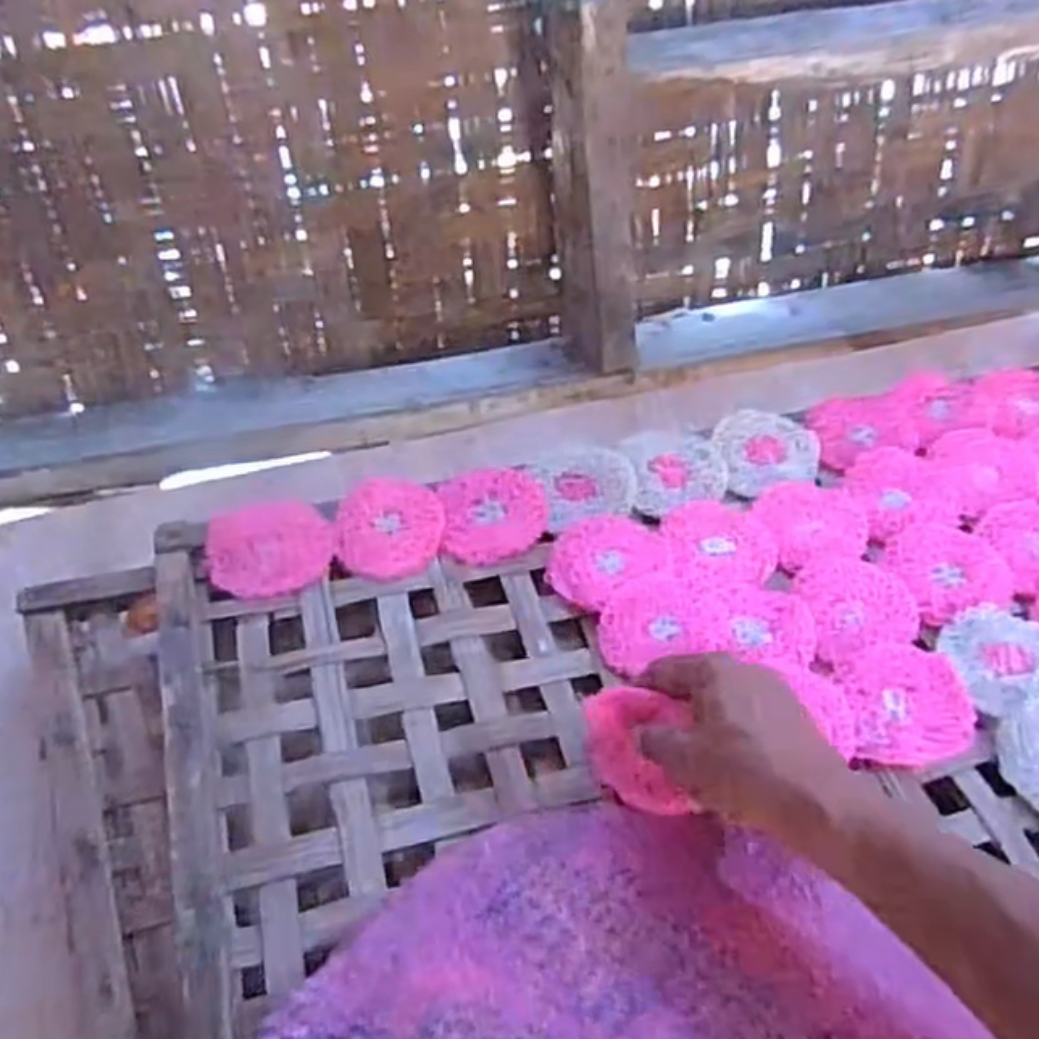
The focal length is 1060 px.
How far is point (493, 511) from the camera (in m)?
0.704
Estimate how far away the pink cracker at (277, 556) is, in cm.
68.1
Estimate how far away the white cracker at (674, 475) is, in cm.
74.0
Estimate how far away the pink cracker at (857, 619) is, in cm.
65.7
